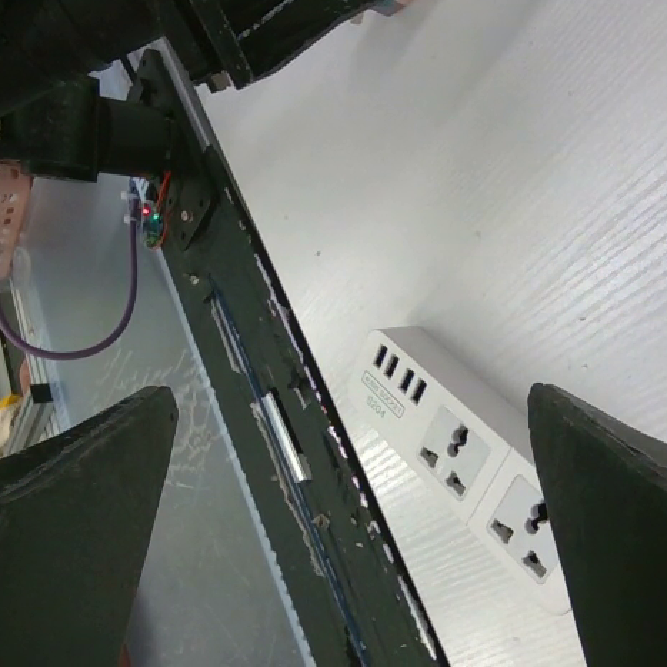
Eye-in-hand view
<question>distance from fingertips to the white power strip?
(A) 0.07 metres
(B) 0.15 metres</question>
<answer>(B) 0.15 metres</answer>
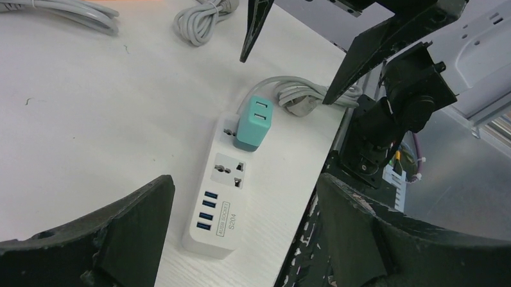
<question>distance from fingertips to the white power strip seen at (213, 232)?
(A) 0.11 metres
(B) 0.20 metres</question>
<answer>(A) 0.11 metres</answer>
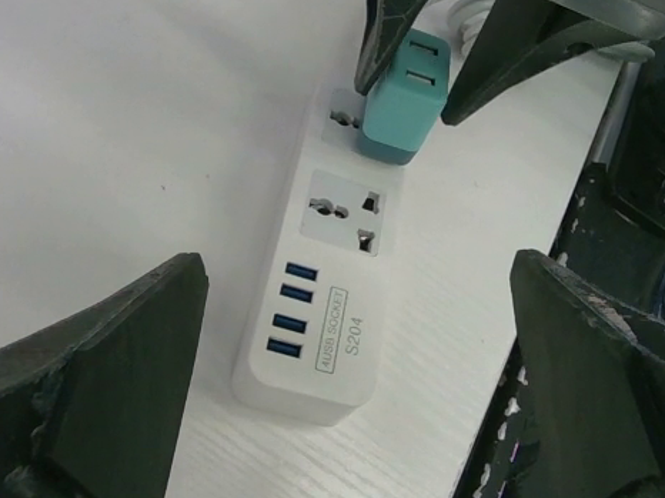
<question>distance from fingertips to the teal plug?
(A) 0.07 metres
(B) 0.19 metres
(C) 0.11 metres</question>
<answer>(C) 0.11 metres</answer>
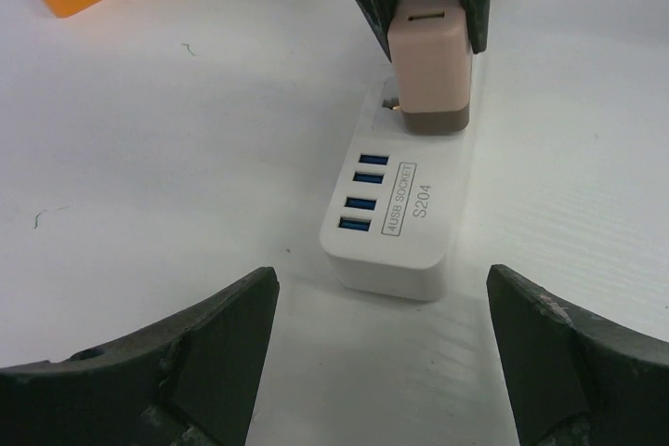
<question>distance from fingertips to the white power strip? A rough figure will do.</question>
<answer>0.03 metres</answer>
